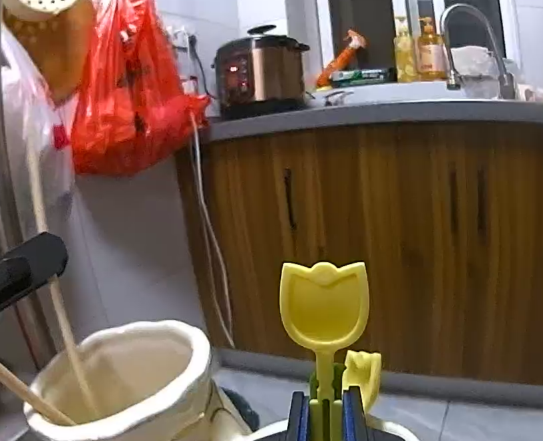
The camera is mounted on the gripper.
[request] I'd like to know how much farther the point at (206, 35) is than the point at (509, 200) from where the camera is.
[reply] approximately 518 mm
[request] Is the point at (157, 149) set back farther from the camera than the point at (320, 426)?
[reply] yes
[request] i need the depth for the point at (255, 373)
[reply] approximately 1275 mm
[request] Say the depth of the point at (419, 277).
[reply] approximately 930 mm
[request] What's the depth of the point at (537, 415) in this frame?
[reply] approximately 836 mm
